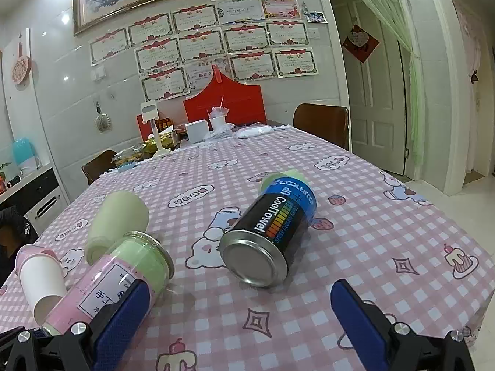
A grasp on the can at (x=260, y=247) requires a jaw opening of about 5.6cm.
Of the can at (x=260, y=247) and the cup at (x=123, y=212), the one in front from the camera's view is the can.
